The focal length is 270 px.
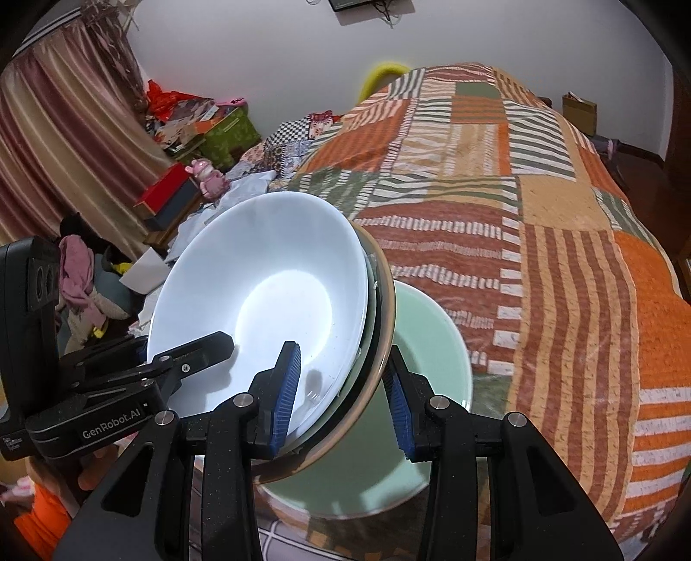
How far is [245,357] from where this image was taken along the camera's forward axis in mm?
160

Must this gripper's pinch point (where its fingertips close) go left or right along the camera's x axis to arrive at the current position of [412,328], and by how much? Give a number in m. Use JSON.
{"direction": "right", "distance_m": 0.054}

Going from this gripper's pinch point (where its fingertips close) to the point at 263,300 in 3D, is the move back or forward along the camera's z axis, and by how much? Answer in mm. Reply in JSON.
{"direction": "forward", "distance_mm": 43}

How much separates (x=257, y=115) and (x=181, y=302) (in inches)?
75.56

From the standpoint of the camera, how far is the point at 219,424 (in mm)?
63

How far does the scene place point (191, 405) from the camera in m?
0.13

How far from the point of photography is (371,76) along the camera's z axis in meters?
1.17

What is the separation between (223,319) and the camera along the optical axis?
172 millimetres

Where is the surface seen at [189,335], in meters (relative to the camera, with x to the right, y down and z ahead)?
(-0.099, 0.033, 0.156)

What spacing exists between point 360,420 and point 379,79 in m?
1.64

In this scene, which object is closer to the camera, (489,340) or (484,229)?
(489,340)

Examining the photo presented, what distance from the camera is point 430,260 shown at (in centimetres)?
24.0

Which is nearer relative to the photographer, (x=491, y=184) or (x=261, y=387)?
(x=261, y=387)

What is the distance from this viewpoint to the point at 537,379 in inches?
5.62

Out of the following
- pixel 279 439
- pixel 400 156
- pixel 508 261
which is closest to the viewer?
pixel 279 439

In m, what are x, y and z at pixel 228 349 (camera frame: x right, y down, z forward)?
(-0.070, 0.040, 0.157)

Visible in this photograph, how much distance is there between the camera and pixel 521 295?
0.18m

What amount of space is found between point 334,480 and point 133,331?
88.1 centimetres

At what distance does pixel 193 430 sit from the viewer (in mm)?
65

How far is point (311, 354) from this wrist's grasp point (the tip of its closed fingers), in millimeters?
20

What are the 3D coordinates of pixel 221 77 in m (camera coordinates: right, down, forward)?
(-0.807, -1.450, 1.288)

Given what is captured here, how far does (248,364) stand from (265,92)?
186.9cm

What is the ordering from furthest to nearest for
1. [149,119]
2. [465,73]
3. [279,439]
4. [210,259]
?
[149,119] → [465,73] → [210,259] → [279,439]

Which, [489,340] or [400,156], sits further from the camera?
[400,156]

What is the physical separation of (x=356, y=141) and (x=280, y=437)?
0.51m

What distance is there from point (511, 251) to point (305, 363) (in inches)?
8.44

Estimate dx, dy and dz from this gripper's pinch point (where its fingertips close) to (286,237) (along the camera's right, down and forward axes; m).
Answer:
(-0.032, -0.066, 0.031)
